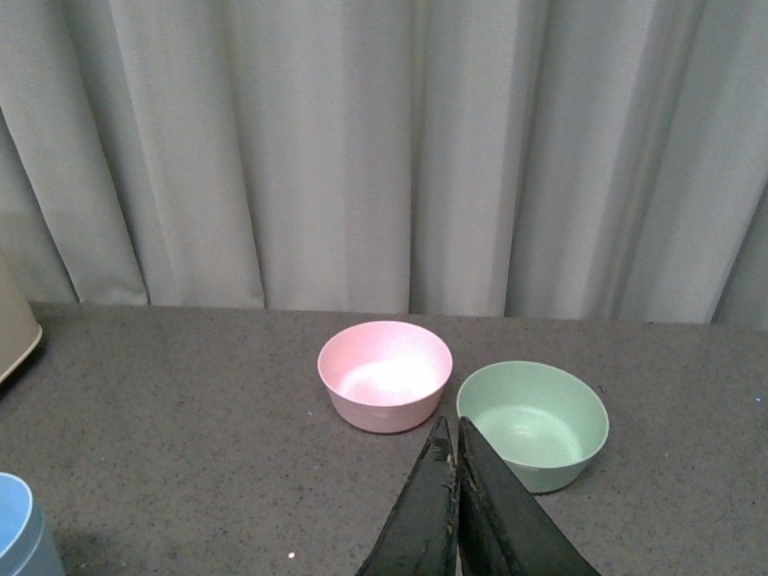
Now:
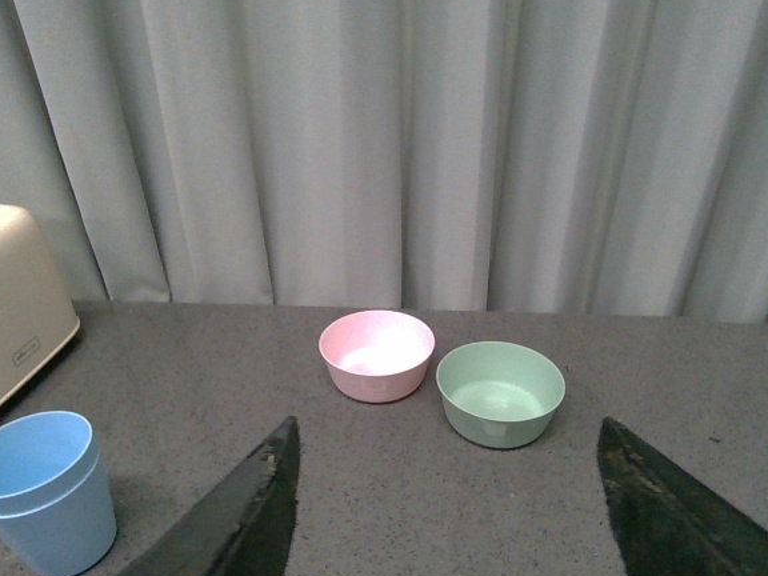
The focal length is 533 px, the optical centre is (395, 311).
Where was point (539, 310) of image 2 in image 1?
[564, 315]
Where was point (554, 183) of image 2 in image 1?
[586, 173]
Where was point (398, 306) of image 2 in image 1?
[405, 310]
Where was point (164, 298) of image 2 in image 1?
[141, 300]
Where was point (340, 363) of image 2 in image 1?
[342, 387]
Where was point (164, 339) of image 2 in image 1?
[140, 351]
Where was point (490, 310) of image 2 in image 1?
[508, 315]
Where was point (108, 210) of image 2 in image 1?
[72, 203]
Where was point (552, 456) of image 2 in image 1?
[593, 503]
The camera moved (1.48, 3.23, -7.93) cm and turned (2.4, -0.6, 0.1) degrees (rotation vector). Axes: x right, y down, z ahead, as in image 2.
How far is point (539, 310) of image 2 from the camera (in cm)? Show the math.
In image 1: (564, 315)
Lens distortion: small
Corrected for the turn = (564, 315) rotated by (-2.4, 0.6, -0.1) degrees = (570, 337)
Shift in x = 570 - 539 = 31 px
Pixels from centre = 570 - 395 = 175 px
Depth = (focal length * move right - pixels from centre * move ahead) / shift = (533 * 1.48 - 175 * (-7.93)) / 31 = (788.84 - (-1387.75)) / 31 = 2176.59 / 31 = 70.2 cm
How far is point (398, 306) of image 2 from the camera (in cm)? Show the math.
In image 1: (405, 310)
Lens distortion: small
Corrected for the turn = (405, 310) rotated by (-2.4, 0.6, -0.1) degrees = (411, 332)
Shift in y = 332 - 306 = 26 px
Pixels from centre = 332 - 311 = 21 px
Depth = (focal length * move down - pixels from centre * move ahead) / shift = (533 * 3.23 - 21 * (-7.93)) / 26 = (1721.59 - (-166.53)) / 26 = 1888.12 / 26 = 72.6 cm
